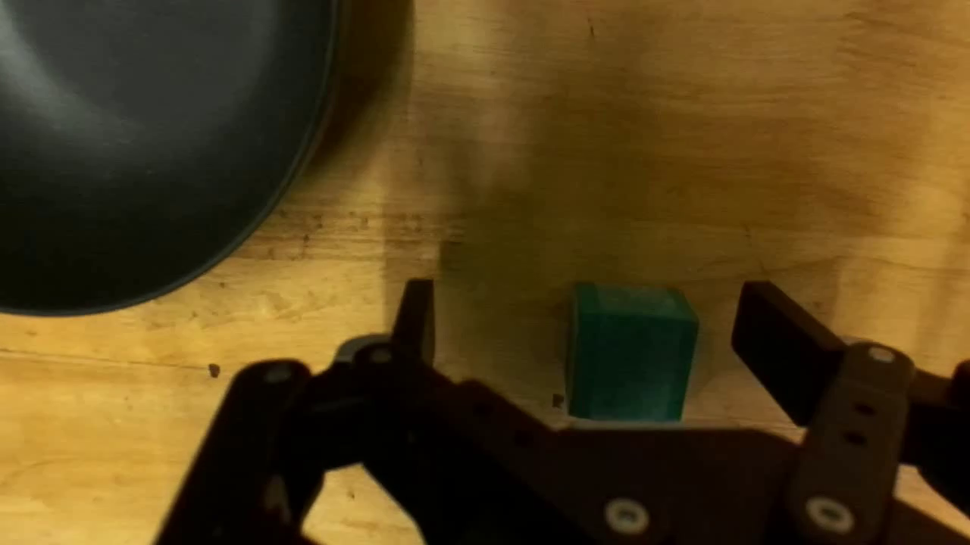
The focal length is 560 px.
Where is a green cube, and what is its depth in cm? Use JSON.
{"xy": [633, 362], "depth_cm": 16.6}
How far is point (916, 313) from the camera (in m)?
0.184
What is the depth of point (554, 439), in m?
0.083
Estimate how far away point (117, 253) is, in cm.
15.7
